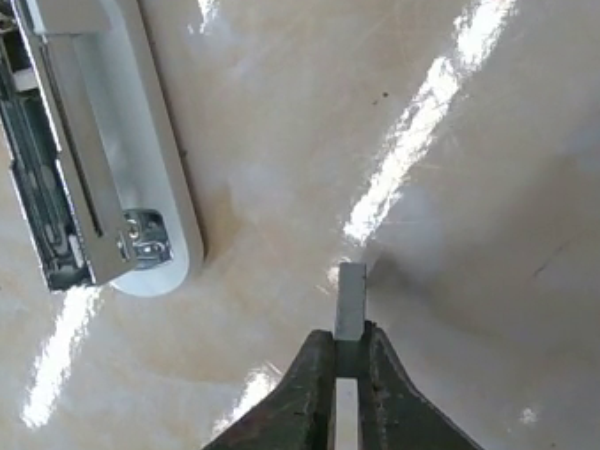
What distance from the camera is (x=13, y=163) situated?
155 millimetres

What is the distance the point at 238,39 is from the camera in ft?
0.509

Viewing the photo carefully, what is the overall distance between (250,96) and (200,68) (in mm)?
14

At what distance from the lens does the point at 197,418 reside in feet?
0.637

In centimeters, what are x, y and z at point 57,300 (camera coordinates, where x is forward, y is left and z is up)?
(20.5, 6.9, -2.2)

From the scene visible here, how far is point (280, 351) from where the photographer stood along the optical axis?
0.573 feet

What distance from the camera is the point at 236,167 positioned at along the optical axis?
0.541ft

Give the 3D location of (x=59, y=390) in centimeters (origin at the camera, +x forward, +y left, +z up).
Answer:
(21.6, 7.2, -5.0)

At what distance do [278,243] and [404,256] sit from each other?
31mm

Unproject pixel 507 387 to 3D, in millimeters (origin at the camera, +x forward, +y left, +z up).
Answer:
(150, -46, -36)

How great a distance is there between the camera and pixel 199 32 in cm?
15.9

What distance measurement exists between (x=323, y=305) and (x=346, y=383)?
5.6 cm

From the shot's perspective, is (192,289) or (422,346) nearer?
(422,346)

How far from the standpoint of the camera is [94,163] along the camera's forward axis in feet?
0.508

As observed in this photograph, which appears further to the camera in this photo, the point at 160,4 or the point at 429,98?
the point at 160,4

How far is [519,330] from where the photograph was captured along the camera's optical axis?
14.5 centimetres

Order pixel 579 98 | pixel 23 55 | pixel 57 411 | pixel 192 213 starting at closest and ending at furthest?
pixel 579 98 < pixel 23 55 < pixel 192 213 < pixel 57 411

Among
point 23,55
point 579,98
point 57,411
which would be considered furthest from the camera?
point 57,411

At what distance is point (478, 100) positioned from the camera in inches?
5.32

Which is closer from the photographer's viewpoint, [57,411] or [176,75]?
[176,75]

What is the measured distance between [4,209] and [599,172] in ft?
0.521

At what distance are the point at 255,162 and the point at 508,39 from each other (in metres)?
0.063

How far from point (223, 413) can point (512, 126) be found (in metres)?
0.109
